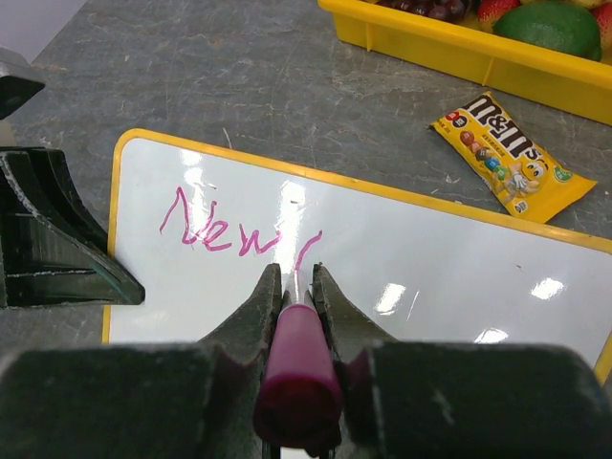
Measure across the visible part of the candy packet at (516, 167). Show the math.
Actual size ≈ 12.4 cm
Endpoints: (452, 112), (564, 208)
Apparent size = √((564 − 452)² + (208 − 112)²) = 148 px
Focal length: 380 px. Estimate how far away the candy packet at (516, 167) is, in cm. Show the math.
Depth = focal length × actual size / apparent size = 380 × 12.4 / 148 = 31.8 cm
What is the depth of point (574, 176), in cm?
30.1
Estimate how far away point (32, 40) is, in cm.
54.6
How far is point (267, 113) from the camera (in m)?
0.41
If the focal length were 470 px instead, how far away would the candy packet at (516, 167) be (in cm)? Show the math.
Depth = focal length × actual size / apparent size = 470 × 12.4 / 148 = 39.4 cm
